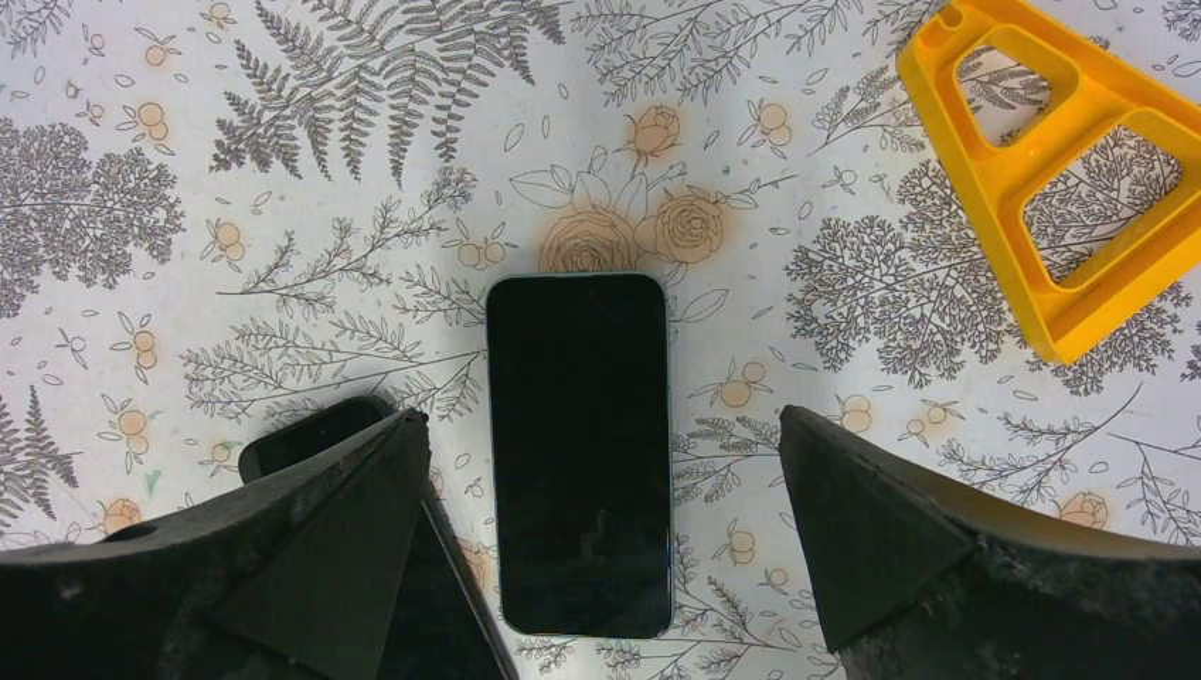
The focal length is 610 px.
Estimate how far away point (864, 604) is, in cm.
10.2
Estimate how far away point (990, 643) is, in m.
0.068
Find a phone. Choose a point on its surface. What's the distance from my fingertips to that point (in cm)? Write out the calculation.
Where the fingertips would meet: pixel (603, 422), depth ≈ 14.9 cm
Phone: pixel (577, 326), depth ≈ 23.5 cm
Ahead = object depth - fingertip depth = 23.5 - 14.9 = 8.6 cm
Right of the fingertips ≈ -1.0 cm
Down from the fingertips ≈ -2.6 cm
Straight-line distance = √(ahead² + right² + down²) = √(8.6² + (-1.0)² + (-2.6)²) = 9.0 cm
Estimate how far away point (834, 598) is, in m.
0.114
